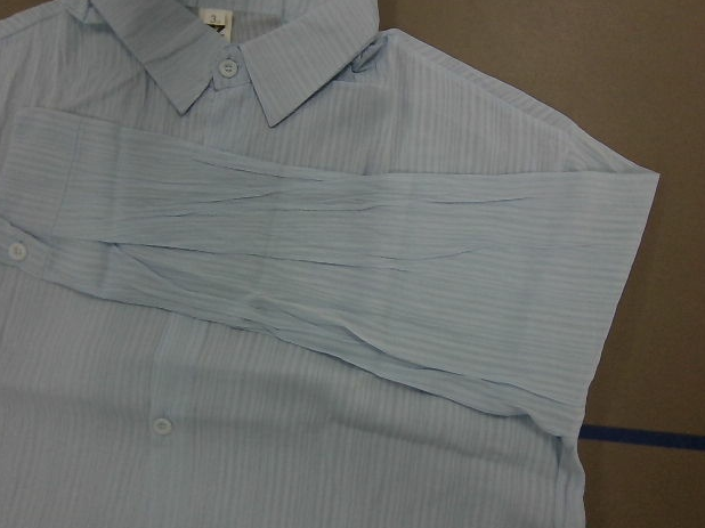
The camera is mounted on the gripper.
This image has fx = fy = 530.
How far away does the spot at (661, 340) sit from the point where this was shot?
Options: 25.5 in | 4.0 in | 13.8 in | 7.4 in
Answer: 13.8 in
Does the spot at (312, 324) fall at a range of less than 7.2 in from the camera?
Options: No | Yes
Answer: No
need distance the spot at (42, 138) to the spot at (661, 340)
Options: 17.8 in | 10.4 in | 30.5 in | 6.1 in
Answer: 17.8 in
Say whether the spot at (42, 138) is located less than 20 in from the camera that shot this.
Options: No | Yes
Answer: Yes
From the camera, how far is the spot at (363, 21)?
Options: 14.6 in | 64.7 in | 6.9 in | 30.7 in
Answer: 14.6 in
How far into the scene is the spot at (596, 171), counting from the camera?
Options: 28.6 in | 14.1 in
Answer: 14.1 in
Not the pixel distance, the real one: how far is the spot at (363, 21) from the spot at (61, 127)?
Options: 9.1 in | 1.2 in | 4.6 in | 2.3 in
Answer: 9.1 in
